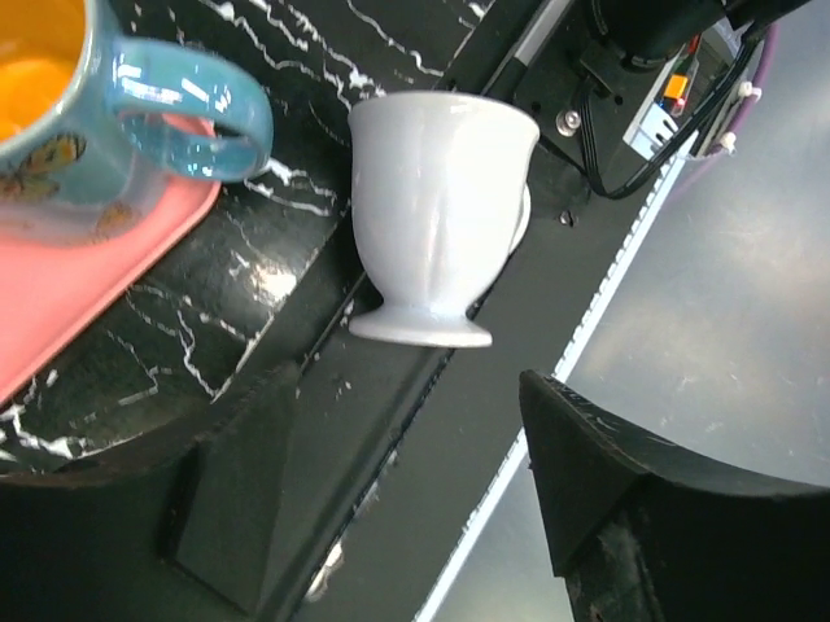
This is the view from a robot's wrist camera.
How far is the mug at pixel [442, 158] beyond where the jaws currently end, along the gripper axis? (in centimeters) 9.0cm more.
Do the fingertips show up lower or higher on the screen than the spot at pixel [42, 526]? The fingertips are higher in the photo.
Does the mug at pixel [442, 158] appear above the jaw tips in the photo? Yes.
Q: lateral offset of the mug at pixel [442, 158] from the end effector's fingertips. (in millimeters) Looks like 11mm to the right.
